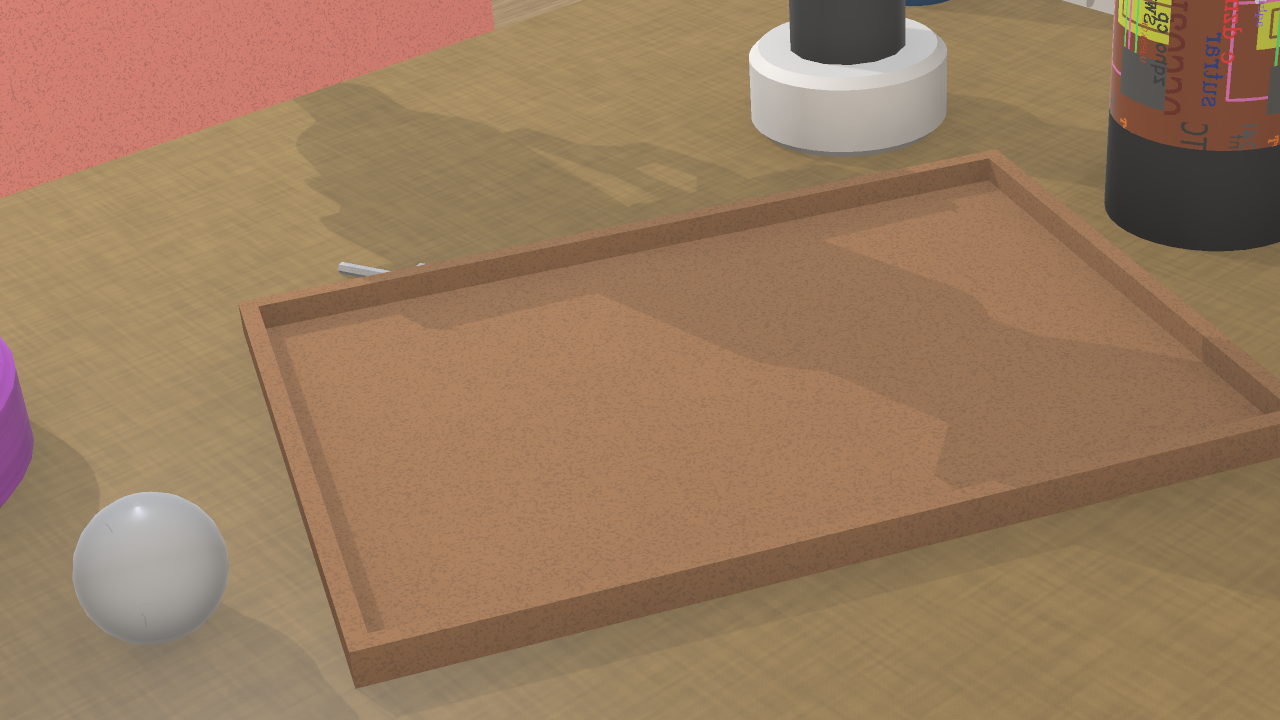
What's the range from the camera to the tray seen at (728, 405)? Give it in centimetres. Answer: ~65.5 centimeters
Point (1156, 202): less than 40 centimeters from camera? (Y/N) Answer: N
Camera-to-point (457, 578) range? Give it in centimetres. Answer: ~58.2 centimeters
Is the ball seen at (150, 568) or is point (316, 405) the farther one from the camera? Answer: Point (316, 405)
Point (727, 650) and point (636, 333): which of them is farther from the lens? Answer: Point (636, 333)
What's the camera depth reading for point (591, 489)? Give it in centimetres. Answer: ~61.7 centimeters
